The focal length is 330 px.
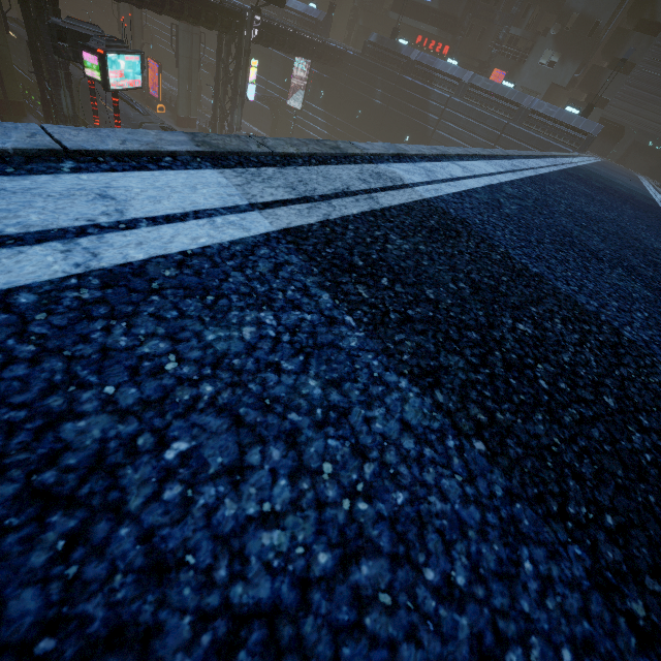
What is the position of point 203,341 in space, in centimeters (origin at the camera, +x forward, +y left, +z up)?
(96, 37, -3)

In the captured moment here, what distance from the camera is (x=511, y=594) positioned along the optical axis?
72 centimetres

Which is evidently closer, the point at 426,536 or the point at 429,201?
the point at 426,536

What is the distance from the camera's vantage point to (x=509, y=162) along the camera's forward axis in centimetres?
641

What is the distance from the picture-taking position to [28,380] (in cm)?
73

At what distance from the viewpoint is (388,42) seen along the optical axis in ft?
108

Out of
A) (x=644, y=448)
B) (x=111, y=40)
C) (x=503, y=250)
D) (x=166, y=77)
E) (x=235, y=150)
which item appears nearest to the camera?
(x=644, y=448)

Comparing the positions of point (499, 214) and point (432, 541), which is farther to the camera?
point (499, 214)

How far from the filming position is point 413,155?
395cm

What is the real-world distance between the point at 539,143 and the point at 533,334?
116 feet

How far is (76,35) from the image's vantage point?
610 inches

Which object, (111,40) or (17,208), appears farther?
(111,40)

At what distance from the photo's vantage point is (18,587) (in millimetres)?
505

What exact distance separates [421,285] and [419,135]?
1529 inches

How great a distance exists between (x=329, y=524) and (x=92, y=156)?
187cm

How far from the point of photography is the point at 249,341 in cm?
101

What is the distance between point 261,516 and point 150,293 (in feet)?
2.42

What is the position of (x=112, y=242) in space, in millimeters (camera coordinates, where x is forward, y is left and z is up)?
(1144, 756, 306)

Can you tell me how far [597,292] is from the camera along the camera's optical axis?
2367 millimetres

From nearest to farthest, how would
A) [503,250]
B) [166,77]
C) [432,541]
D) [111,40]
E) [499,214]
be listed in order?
[432,541] < [503,250] < [499,214] < [111,40] < [166,77]

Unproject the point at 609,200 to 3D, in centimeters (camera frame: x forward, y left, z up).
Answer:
(695, -587, 272)

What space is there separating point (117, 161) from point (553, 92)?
52761 millimetres

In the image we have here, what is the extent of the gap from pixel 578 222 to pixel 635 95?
140 feet
